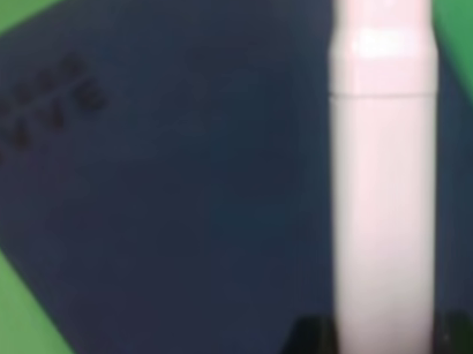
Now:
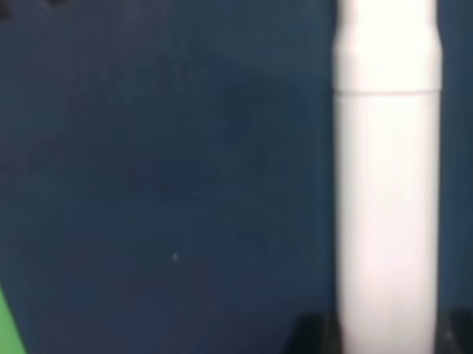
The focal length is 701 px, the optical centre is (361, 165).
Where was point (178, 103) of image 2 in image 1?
[101, 193]
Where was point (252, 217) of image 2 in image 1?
[157, 244]
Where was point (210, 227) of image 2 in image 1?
[136, 254]
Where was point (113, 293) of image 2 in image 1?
[93, 299]
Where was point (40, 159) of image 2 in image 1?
[37, 238]
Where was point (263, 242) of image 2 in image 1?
[167, 256]
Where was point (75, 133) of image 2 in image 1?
[51, 220]
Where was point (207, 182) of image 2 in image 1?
[127, 231]
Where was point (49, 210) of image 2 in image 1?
[48, 263]
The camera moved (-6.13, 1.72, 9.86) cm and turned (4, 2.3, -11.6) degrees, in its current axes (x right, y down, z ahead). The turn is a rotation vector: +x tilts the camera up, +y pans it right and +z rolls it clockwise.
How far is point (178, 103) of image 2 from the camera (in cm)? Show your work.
In image 1: (101, 193)
Lens distortion: small
Without the rotation = (101, 193) rotated by (-4, -2.3, 11.6) degrees = (63, 186)
Parallax in x = 63 - 178 = -115 px
Pixels from centre = 63 - 361 = -298 px
Depth = (focal length * move right - pixels from centre * move ahead) / parallax = (701 * (-6.13) - (-298) * 9.86) / (-115) = (-4297.13 - (-2938.28)) / (-115) = -1358.85 / (-115) = 11.8 cm
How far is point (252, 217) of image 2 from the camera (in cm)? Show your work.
In image 1: (157, 244)
Lens distortion: small
Without the rotation = (157, 244) rotated by (-4, -2.3, 11.6) degrees = (107, 248)
Parallax in x = 107 - 252 = -145 px
Pixels from centre = 107 - 361 = -254 px
Depth = (focal length * move right - pixels from centre * move ahead) / parallax = (701 * (-6.13) - (-254) * 9.86) / (-145) = (-4297.13 - (-2504.44)) / (-145) = -1792.69 / (-145) = 12.4 cm
